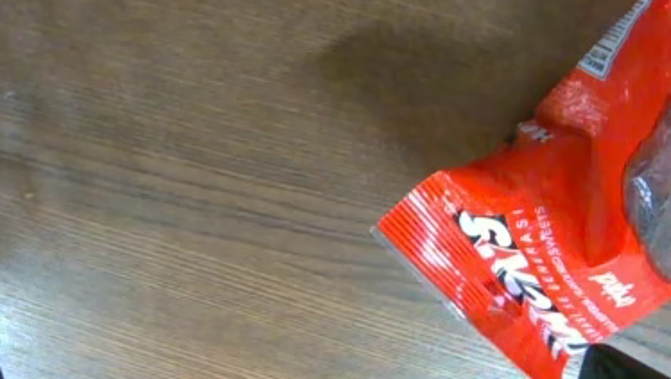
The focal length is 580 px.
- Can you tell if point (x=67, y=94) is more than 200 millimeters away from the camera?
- Yep.
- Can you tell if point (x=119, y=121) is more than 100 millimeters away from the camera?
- Yep.
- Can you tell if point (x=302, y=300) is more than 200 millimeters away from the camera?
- Yep.
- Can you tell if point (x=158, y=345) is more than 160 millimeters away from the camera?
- Yep.
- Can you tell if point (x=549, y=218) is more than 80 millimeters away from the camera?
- Yep.
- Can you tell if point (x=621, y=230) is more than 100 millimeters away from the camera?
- Yep.
